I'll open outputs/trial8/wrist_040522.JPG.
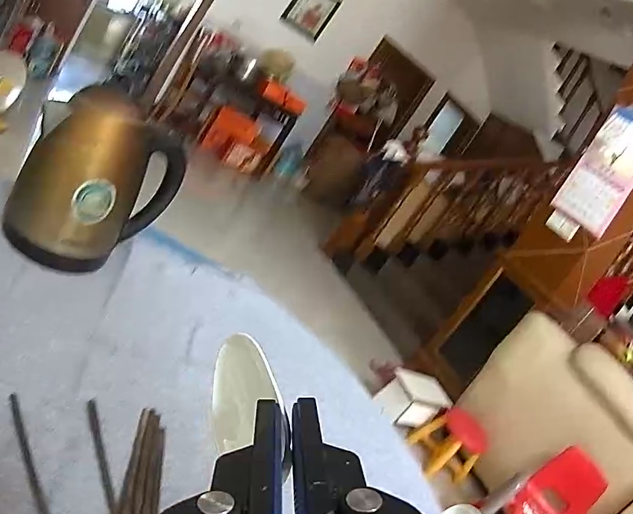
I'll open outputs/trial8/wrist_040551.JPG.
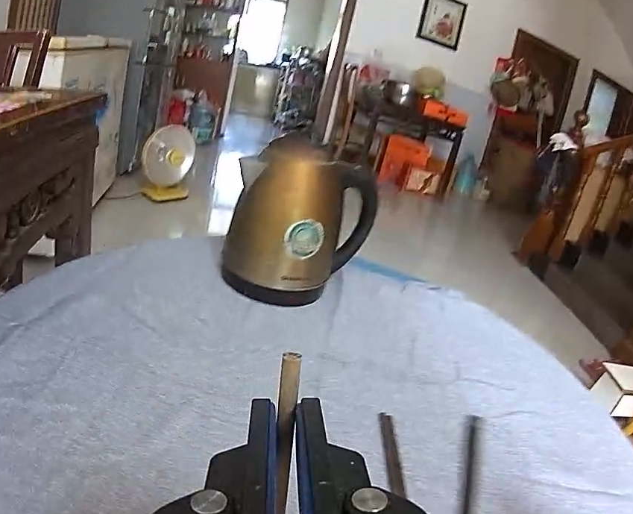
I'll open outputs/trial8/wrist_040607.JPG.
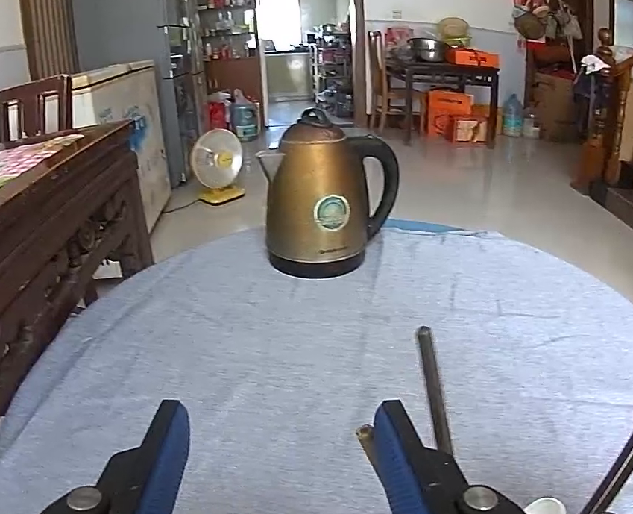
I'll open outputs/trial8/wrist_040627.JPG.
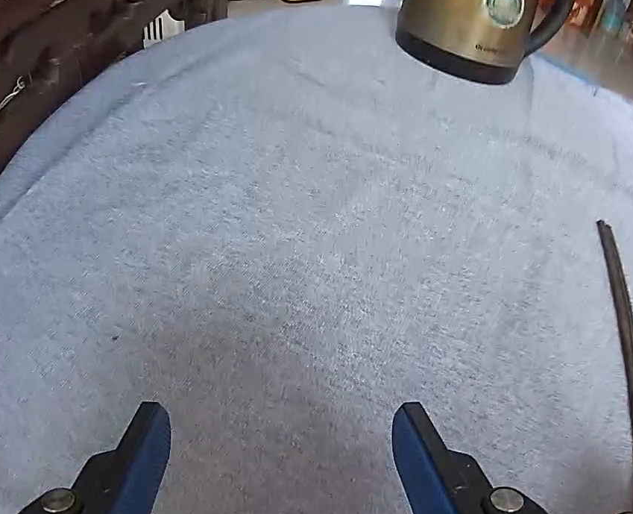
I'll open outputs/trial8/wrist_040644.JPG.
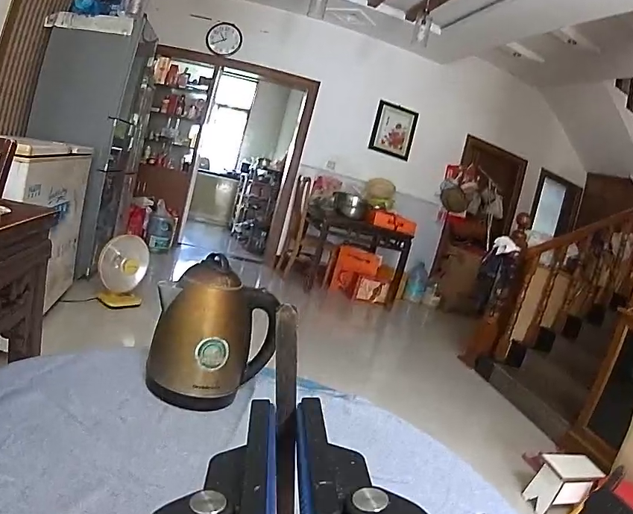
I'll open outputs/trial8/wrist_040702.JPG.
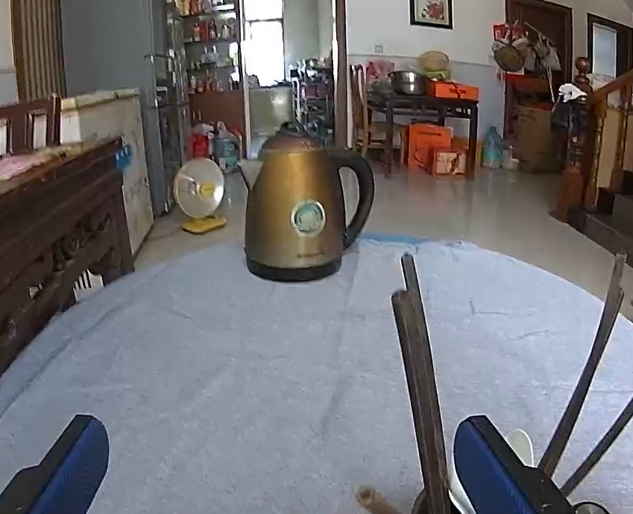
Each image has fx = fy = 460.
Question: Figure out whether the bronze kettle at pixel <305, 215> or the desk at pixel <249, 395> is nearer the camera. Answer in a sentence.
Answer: Comparing the desk at pixel <249, 395> and the bronze kettle at pixel <305, 215>, the smaller distance from the camera belongs to the desk.

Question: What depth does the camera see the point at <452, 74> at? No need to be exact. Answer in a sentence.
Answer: Measured from the camera, the point at <452, 74> is 4.5 meters away.

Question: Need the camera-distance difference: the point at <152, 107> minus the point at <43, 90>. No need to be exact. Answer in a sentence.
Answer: From the camera, the point at <152, 107> is more distant than the point at <43, 90> by 0.4 meters.

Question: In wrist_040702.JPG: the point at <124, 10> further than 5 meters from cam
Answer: no

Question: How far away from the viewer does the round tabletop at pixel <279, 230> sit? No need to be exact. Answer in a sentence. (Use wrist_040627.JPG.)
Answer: Along the camera's viewing axis, the round tabletop at pixel <279, 230> is 0.3 meters out.

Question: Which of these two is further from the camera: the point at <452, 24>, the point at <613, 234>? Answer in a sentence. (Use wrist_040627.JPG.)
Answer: Measured from the camera, the farther of the point at <452, 24> and the point at <613, 234> is the point at <452, 24>.

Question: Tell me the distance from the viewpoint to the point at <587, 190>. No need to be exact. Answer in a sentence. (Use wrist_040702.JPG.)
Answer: The point at <587, 190> has a depth from the camera of 2.9 meters.

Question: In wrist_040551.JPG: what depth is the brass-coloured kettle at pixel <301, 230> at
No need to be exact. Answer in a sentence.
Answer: Looking through the camera, the brass-coloured kettle at pixel <301, 230> is about 0.6 meters away.

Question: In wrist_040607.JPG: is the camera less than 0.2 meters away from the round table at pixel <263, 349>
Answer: no

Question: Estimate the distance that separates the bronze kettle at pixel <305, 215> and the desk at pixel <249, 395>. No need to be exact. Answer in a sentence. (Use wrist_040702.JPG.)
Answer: The segment joining the bronze kettle at pixel <305, 215> and the desk at pixel <249, 395> has a length of 0.3 meters.

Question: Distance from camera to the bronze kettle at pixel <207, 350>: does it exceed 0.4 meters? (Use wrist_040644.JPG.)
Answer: yes

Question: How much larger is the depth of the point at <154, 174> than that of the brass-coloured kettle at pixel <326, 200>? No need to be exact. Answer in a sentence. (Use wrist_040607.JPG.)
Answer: The depth of the point at <154, 174> exceeds that of the brass-coloured kettle at pixel <326, 200> by 1.8 meters.

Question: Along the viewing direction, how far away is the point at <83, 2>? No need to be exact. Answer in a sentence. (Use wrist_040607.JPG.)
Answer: In camera coordinates, the point at <83, 2> has a depth of 2.3 meters.

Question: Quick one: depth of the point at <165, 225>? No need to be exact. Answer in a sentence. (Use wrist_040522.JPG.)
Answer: By my estimate, the point at <165, 225> is 2.3 meters from the camera.

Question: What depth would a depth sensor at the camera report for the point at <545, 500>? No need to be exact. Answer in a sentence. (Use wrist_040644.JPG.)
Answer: The point at <545, 500> lies at roughly 1.5 meters from the camera.

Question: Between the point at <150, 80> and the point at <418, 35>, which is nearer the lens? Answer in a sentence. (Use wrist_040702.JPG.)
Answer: Between the point at <418, 35> and the point at <150, 80>, the lens is nearest to the point at <150, 80>.

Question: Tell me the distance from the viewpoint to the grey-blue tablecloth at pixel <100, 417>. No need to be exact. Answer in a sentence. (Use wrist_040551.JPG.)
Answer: The grey-blue tablecloth at pixel <100, 417> has a depth from the camera of 0.4 meters.

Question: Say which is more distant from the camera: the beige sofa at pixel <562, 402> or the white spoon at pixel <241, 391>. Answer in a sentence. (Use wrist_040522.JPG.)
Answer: Looking at the beige sofa at pixel <562, 402> and the white spoon at pixel <241, 391>, the one further back is the beige sofa.

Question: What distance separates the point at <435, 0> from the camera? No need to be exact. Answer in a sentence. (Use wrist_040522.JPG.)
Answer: The point at <435, 0> appears at a camera distance of 4.7 meters.

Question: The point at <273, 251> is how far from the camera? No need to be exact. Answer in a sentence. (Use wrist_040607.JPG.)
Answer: The distance from the camera to the point at <273, 251> is 0.7 meters.

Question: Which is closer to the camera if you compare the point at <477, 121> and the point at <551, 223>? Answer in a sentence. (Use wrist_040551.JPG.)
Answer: The point at <477, 121> and the point at <551, 223> differ in depth, and the closer of them is the point at <551, 223>.

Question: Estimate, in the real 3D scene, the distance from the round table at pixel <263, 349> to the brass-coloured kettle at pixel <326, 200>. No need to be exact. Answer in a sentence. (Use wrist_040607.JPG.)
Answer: Between the round table at pixel <263, 349> and the brass-coloured kettle at pixel <326, 200>, the distance is 0.2 meters.

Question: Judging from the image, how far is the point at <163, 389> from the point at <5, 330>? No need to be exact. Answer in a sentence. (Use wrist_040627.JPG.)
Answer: The distance of the point at <163, 389> from the point at <5, 330> is about 0.1 meters.

